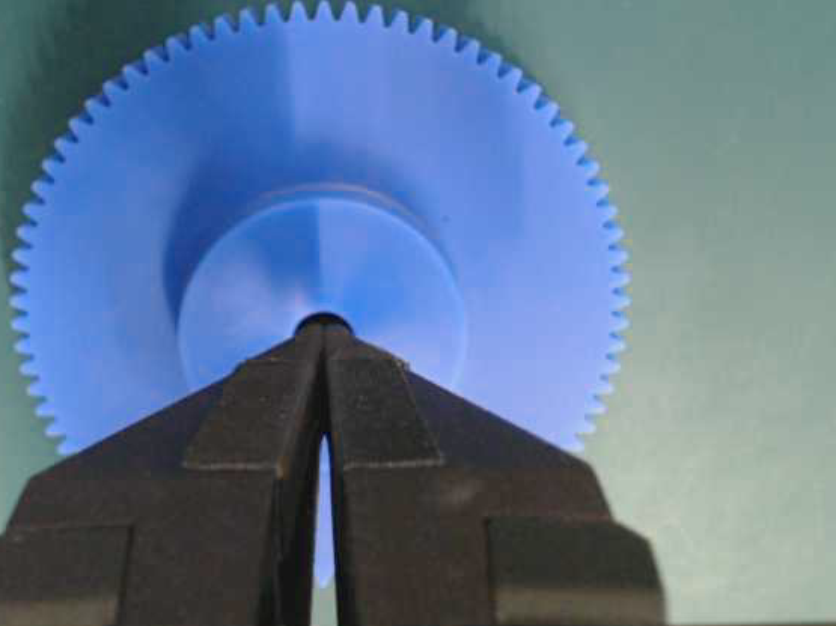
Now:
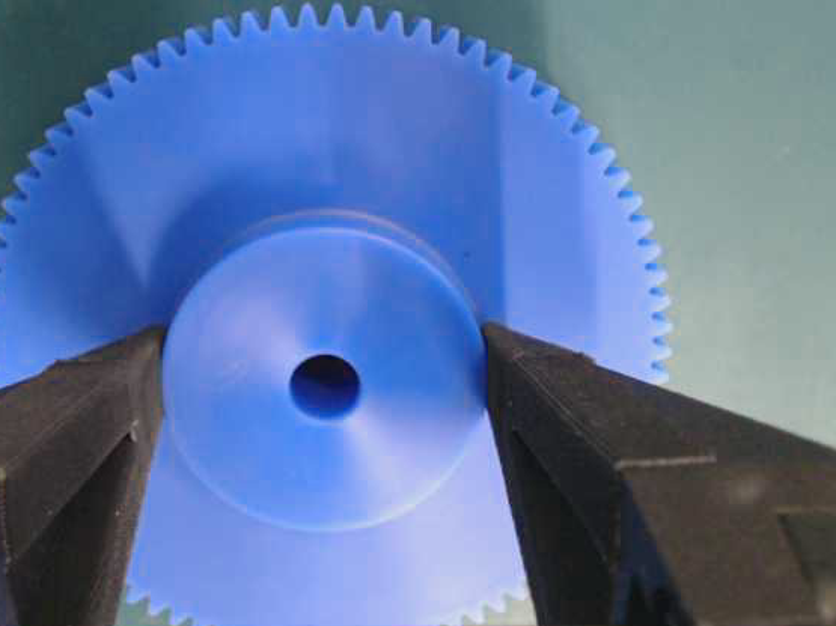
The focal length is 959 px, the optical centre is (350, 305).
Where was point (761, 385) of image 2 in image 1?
[708, 354]
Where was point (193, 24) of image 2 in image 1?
[199, 21]
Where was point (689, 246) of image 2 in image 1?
[642, 226]
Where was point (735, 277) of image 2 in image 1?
[684, 255]
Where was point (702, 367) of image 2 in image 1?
[656, 337]
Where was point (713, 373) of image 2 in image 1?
[665, 343]
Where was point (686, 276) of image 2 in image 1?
[640, 253]
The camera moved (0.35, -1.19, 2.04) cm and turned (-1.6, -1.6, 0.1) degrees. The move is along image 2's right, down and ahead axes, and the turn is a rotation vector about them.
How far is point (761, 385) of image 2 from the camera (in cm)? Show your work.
Match in image 1: (708, 354)
Lens distortion: small
Without the rotation = (708, 354) rotated by (1.6, 1.6, -0.1) degrees = (739, 327)
Shift in y = 327 - 385 = -58 px
Pixels from centre = 327 - 305 = 22 px
Depth = (focal length · move down - pixels from centre · move ahead) / shift = (959 · (-1.19) - 22 · 2.04) / (-58) = (-1141.21 - 44.88) / (-58) = -1186.09 / (-58) = 20.4 cm
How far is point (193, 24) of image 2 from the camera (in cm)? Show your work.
Match in image 1: (199, 21)
Lens distortion: small
Without the rotation = (199, 21) rotated by (1.6, 1.6, -0.1) degrees = (225, -7)
Shift in x = 225 - 193 = 32 px
Pixels from centre = 225 - 350 = -125 px
Depth = (focal length · move right - pixels from centre · move ahead) / shift = (959 · 0.35 - (-125) · 2.04) / 32 = (335.65 - (-255)) / 32 = 590.65 / 32 = 18.5 cm
